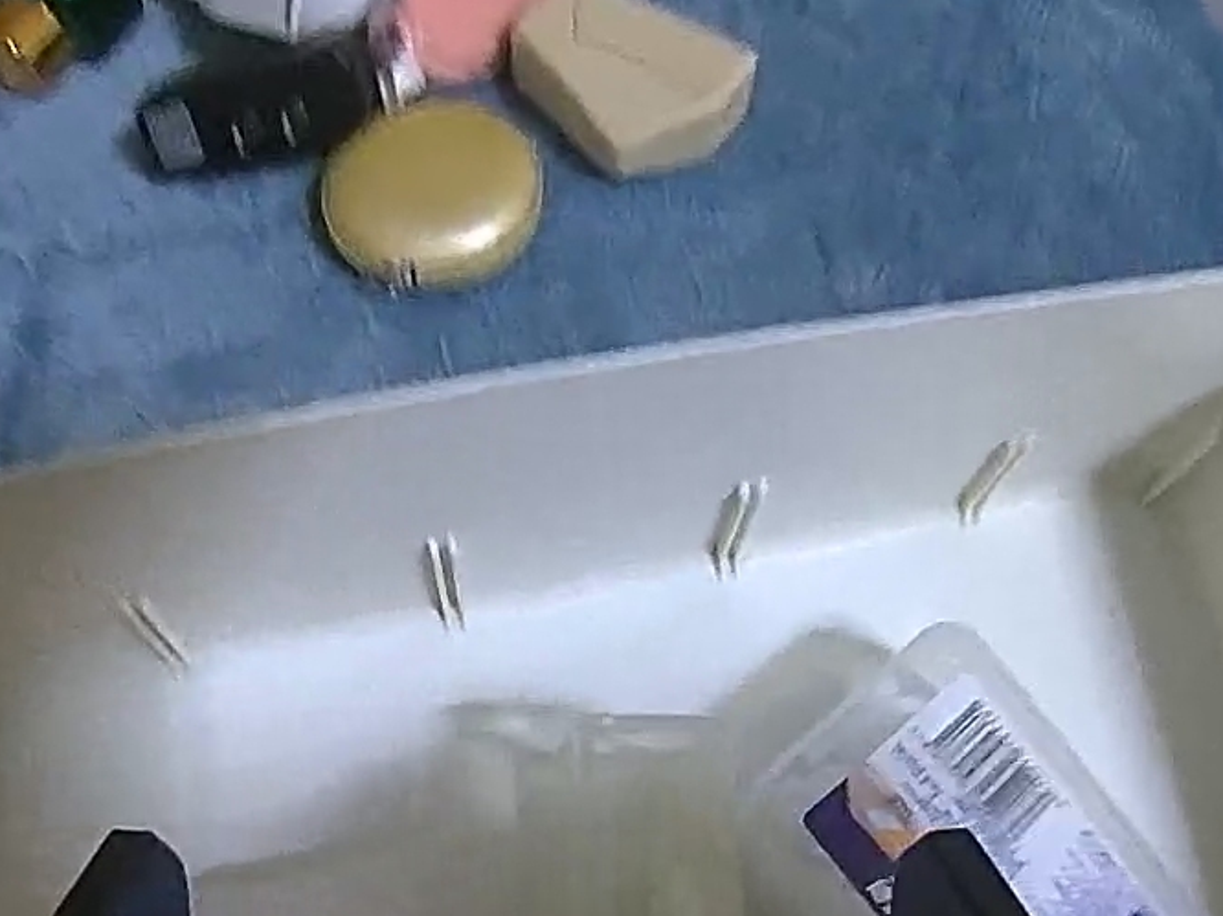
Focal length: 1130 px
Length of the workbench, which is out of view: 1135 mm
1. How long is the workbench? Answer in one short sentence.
The workbench is 1135 mm long.
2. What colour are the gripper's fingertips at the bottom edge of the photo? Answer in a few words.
Black
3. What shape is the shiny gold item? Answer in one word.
Round
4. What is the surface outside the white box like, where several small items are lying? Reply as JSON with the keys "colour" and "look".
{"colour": "blue", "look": "like fabric"}
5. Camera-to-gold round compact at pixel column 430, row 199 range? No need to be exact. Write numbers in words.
Twenty-five centimetres
